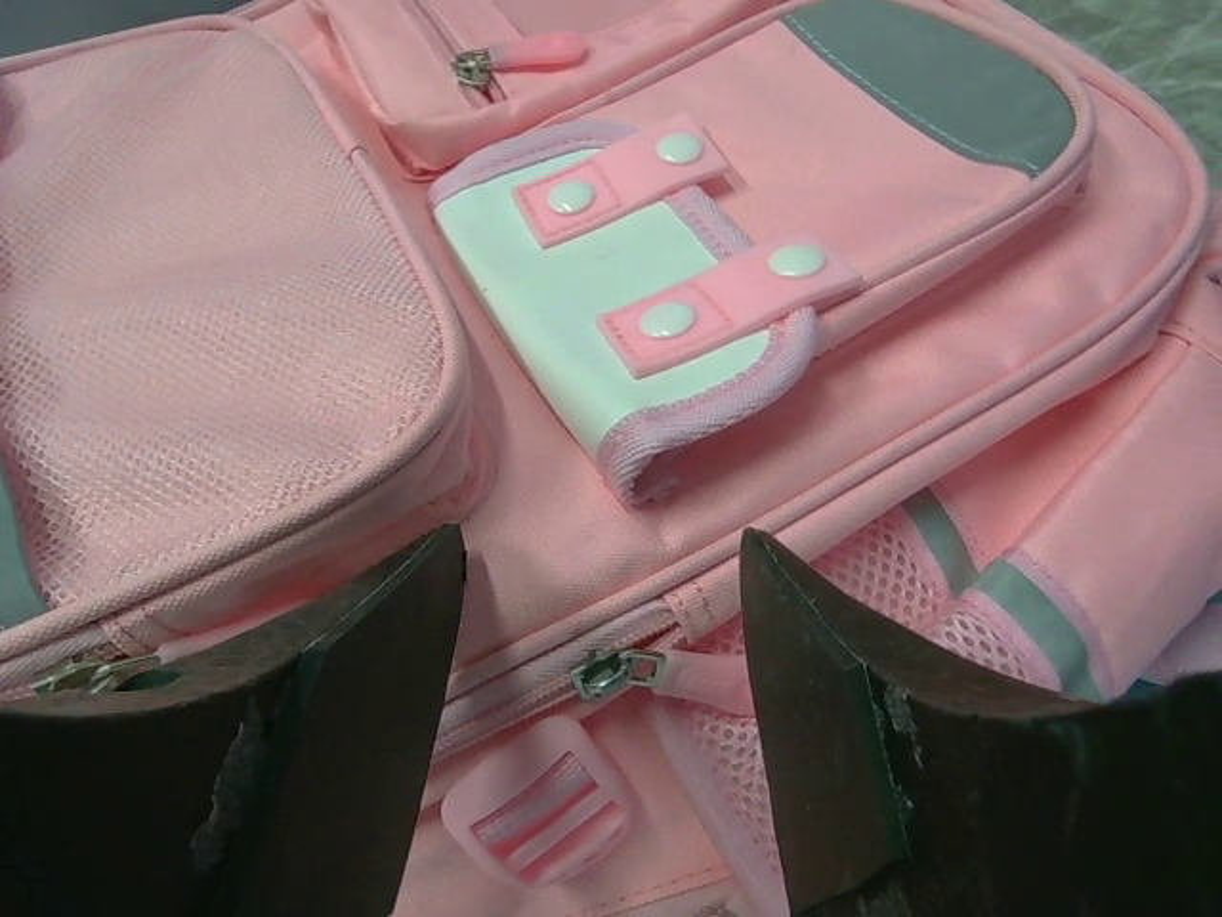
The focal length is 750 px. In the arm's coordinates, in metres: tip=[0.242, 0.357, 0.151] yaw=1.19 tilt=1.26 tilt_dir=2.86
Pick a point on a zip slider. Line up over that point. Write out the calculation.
Zip slider: pixel (554, 48)
Where the gripper would land: (610, 555)
Gap right in the image ≈ -0.025 m
Gap up in the image ≈ 0.169 m
Image right, in the arm's axes = (cos(yaw), sin(yaw)) = (cos(1.19), sin(1.19)) = (0.372, 0.928)
Image up, in the arm's axes = (-sin(yaw), cos(yaw)) = (-0.928, 0.372)
Move = gap right * image right + gap up * image up = -0.025 * (0.372, 0.928) + 0.169 * (-0.928, 0.372) = (-0.166, 0.040) m
Target = tip + move = (0.242, 0.357) + (-0.166, 0.040) = (0.076, 0.397) m
Distance to move = sqrt((-0.166)^2 + 0.040^2) = 0.171 m
Lined up to begin with (within 0.02 m)? 0.171 >= 0.02, so no
